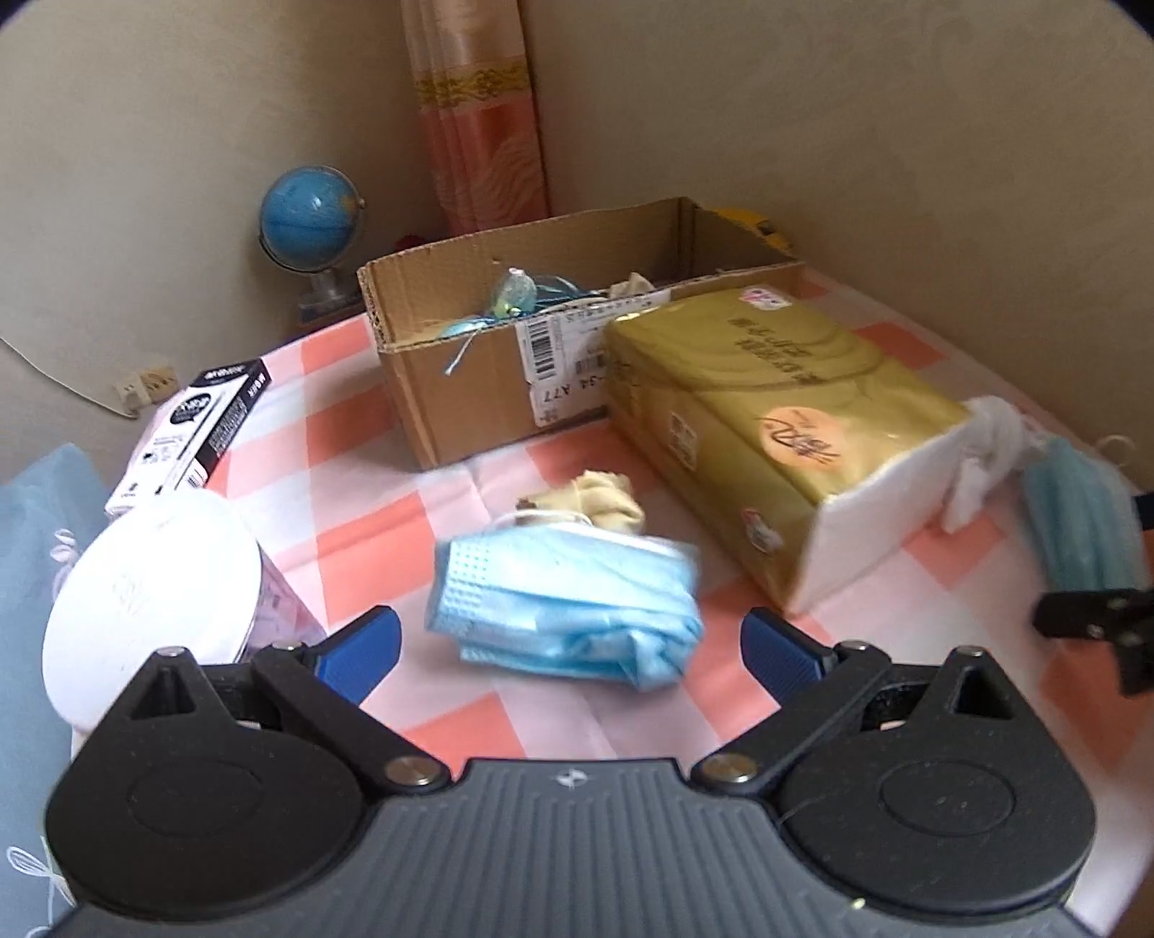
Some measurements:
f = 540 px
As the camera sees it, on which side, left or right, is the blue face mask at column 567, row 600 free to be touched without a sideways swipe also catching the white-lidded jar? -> right
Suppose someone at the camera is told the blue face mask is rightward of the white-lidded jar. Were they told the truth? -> yes
